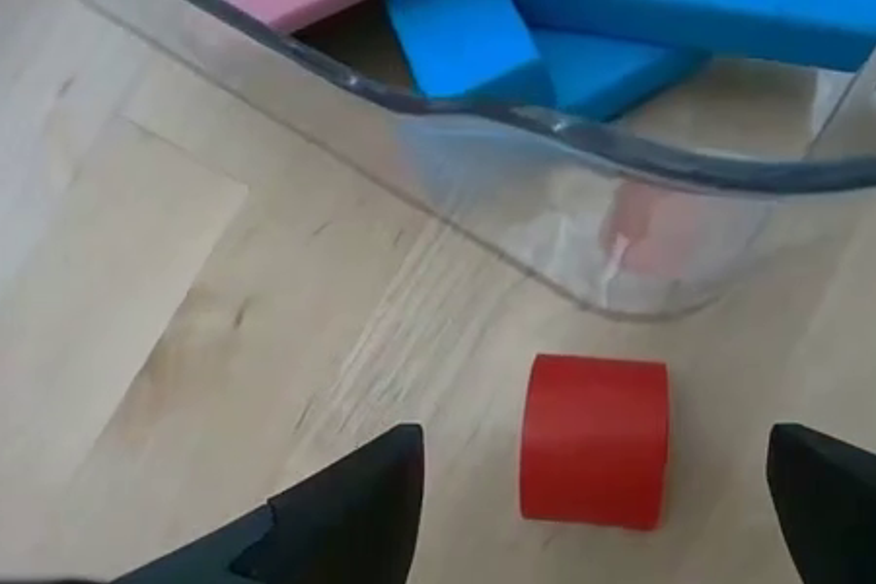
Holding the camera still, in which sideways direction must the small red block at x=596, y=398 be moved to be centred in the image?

Left.

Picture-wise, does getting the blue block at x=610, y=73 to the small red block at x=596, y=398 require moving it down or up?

Down.

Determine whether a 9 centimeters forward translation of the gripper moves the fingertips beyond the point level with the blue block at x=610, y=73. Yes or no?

Yes.

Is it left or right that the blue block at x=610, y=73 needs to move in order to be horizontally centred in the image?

Left.

